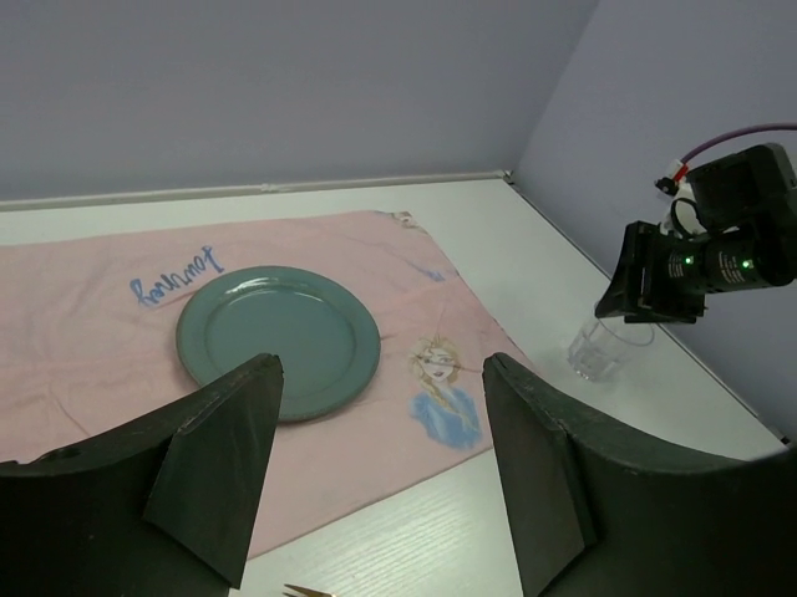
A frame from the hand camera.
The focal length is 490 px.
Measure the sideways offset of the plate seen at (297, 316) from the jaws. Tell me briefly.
11.7 centimeters left, approximately.
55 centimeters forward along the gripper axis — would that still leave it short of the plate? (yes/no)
No
